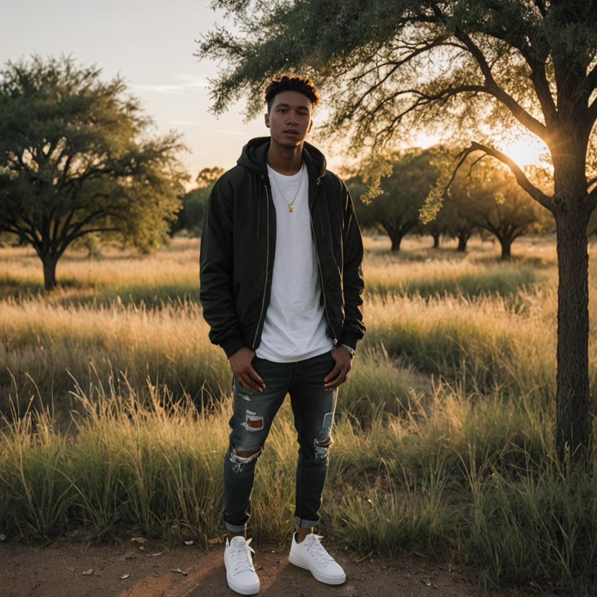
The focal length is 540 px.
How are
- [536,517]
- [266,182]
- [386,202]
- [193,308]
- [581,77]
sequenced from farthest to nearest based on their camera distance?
[386,202]
[193,308]
[581,77]
[536,517]
[266,182]

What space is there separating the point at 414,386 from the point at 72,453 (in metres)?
4.17

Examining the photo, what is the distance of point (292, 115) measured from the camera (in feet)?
8.91

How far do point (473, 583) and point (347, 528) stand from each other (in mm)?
800

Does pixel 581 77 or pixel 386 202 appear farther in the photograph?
pixel 386 202

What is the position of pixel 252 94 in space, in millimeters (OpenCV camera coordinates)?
(-358, -1595, 4262)

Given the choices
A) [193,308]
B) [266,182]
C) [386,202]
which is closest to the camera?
[266,182]

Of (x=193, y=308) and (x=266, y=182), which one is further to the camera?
(x=193, y=308)

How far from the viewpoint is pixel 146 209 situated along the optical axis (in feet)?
66.0

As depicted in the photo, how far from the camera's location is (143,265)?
23.7m

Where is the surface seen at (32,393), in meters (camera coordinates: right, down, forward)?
(-3.24, 1.16, 6.62)

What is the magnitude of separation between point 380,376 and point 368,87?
3277 millimetres

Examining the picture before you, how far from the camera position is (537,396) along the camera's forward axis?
5.67 meters

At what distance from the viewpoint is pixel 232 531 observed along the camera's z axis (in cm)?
307

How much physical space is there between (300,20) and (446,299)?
7194 mm

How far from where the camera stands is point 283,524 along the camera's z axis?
3.55 meters

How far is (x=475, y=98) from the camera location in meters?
5.00

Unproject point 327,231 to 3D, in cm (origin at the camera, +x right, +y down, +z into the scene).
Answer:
(15, -35, 287)

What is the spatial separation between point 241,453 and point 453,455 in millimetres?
2271

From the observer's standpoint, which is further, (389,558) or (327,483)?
(327,483)

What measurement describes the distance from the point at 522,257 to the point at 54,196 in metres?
23.3

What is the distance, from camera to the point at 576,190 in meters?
4.00

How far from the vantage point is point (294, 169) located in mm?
2896
